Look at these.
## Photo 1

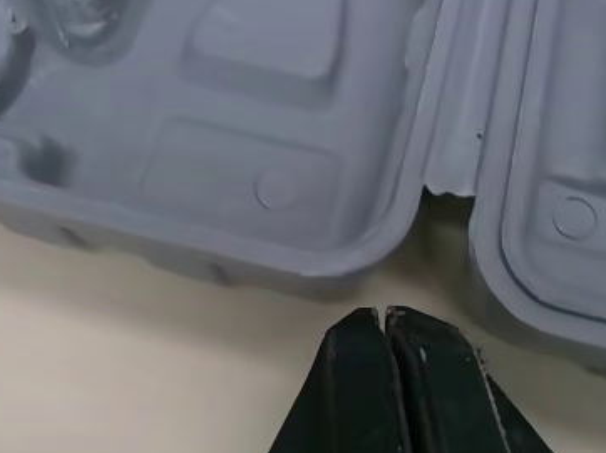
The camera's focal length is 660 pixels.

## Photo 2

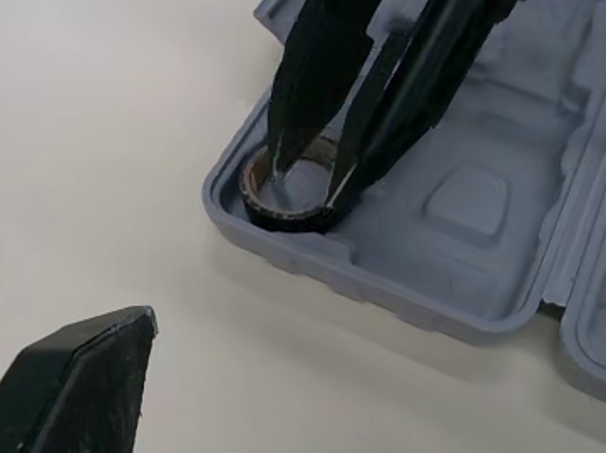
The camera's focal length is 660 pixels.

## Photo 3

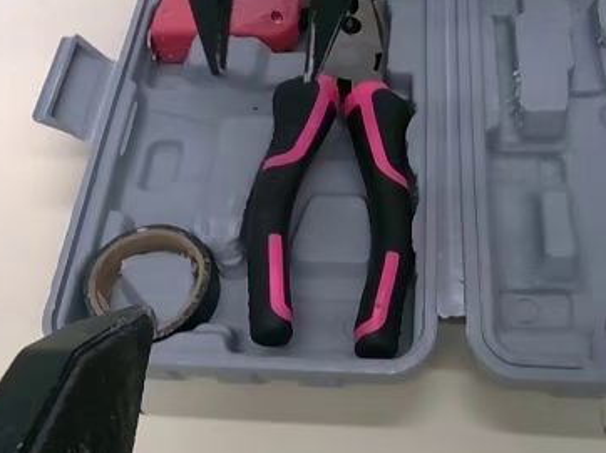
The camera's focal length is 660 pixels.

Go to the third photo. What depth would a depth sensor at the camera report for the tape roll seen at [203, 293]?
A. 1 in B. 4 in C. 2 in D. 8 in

D. 8 in

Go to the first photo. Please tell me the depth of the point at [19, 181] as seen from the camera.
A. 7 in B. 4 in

B. 4 in

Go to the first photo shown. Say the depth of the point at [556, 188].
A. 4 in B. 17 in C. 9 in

A. 4 in

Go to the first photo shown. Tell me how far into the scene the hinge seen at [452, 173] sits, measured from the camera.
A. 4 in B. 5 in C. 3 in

A. 4 in

